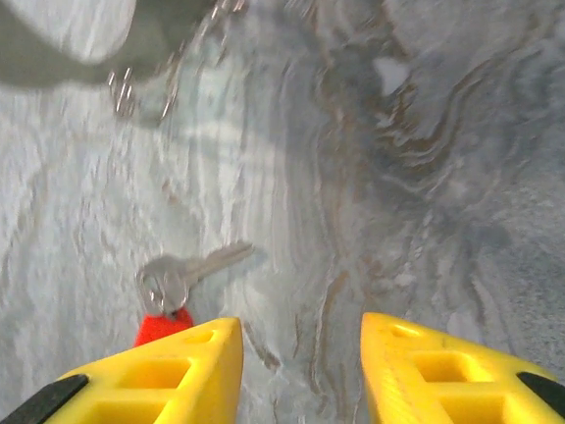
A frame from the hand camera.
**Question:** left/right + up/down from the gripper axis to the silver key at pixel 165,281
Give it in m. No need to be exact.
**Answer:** 0.06 meters to the left; 0.04 meters down

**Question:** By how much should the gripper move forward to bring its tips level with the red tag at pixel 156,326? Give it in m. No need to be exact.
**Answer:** 0.05 meters

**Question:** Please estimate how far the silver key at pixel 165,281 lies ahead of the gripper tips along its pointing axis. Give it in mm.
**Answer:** 67 millimeters

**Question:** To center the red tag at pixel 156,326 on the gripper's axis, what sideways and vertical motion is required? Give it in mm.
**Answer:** 62 millimeters to the left; 51 millimeters down

